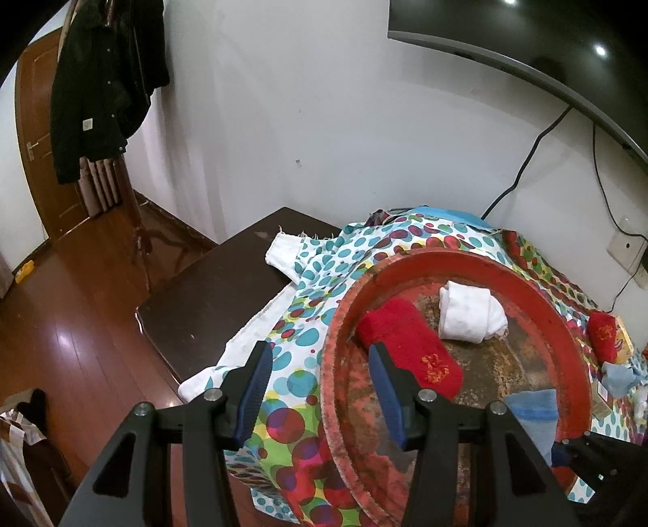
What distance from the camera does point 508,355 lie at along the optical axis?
0.213 meters

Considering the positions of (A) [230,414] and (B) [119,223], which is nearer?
(A) [230,414]

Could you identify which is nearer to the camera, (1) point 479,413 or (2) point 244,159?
(1) point 479,413

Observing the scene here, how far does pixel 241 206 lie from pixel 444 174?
27.06 inches

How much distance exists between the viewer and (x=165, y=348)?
352 millimetres

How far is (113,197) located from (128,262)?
1.046 m

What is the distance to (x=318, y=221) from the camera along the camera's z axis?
64.2cm

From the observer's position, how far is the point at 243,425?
2.64 inches

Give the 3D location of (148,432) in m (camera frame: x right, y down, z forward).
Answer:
(-0.052, 0.046, 0.051)

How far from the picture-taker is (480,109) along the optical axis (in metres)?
0.281

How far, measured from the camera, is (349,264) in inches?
15.12

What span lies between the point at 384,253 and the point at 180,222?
4.543 feet

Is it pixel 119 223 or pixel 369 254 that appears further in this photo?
pixel 119 223

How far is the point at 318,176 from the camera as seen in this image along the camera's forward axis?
22.76 inches

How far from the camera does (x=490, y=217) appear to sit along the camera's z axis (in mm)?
381

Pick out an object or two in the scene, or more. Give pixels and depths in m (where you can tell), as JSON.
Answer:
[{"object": "dark wooden table", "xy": [211, 292], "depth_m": 0.447}, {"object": "rolled red sock", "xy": [409, 349], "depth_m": 0.172}, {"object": "rolled white sock", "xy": [470, 312], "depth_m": 0.212}, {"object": "light blue sock", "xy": [535, 418]}, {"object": "worn round red tray", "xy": [336, 324], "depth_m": 0.192}, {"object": "dotted cloth", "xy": [300, 365], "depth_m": 0.204}]

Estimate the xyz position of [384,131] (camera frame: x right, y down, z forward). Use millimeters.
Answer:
(128, -292, 418)

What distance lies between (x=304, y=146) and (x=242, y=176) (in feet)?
0.965
